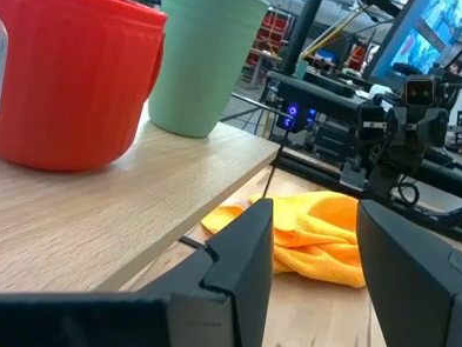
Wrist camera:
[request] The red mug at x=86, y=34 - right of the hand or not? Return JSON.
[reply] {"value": false}
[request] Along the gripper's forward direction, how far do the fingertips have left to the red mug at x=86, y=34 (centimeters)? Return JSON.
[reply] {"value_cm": 7.8}
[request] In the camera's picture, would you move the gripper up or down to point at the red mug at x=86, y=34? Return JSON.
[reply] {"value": "up"}
